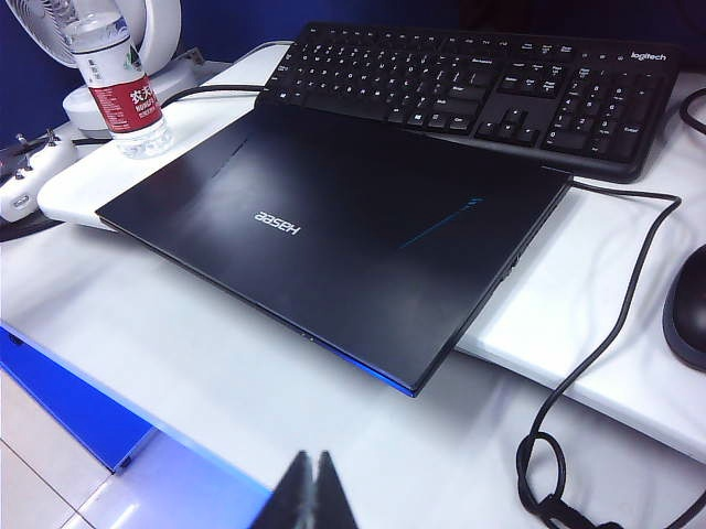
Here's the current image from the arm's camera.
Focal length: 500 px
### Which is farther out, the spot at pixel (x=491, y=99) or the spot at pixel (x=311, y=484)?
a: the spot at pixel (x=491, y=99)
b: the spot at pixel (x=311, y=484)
a

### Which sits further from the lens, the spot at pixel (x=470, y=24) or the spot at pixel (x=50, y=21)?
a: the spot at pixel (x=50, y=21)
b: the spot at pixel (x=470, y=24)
a

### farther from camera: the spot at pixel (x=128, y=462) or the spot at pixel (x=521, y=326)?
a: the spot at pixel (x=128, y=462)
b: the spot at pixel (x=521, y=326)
a

